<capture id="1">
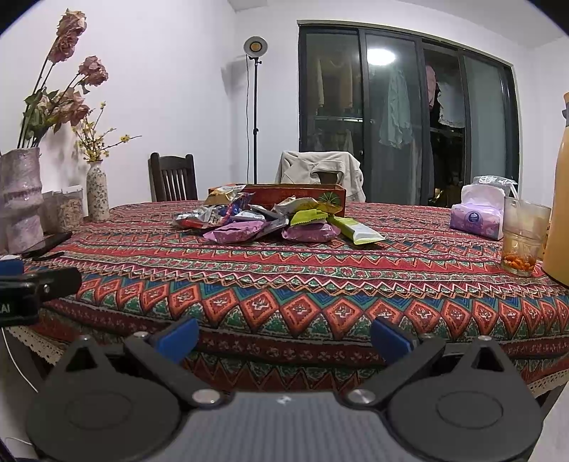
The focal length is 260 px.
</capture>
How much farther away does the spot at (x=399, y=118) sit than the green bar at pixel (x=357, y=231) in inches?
roughly 74.9 inches

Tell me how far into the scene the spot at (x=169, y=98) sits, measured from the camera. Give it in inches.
roughly 44.2 inches

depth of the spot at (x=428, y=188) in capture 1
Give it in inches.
roughly 82.3 inches

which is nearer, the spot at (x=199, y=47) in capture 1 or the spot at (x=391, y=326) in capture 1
the spot at (x=391, y=326) in capture 1

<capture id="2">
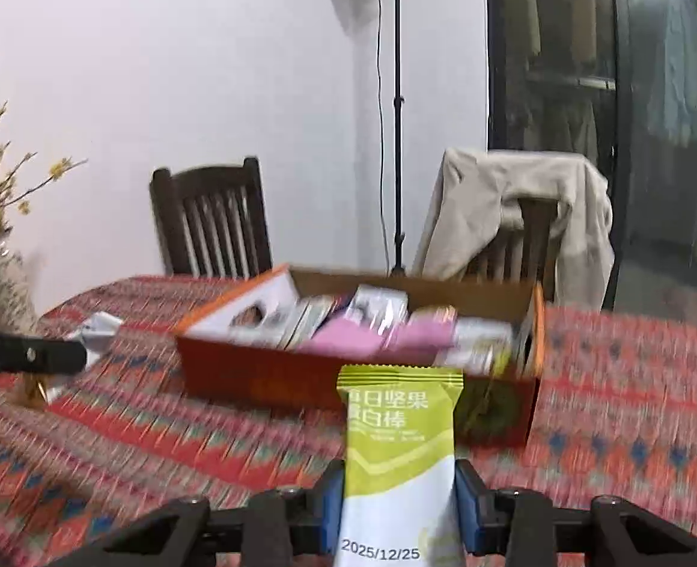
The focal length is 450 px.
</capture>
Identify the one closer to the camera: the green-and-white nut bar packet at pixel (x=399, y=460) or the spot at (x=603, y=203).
the green-and-white nut bar packet at pixel (x=399, y=460)

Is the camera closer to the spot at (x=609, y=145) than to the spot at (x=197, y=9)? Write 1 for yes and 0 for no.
0

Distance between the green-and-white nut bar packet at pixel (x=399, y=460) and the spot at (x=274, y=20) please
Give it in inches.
roughly 60.5 inches

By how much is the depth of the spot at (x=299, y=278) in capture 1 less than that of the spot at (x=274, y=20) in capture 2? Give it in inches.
40.6 inches

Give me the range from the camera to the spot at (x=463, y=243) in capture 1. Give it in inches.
roughly 16.3 inches

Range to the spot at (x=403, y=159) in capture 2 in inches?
roughly 73.5 inches

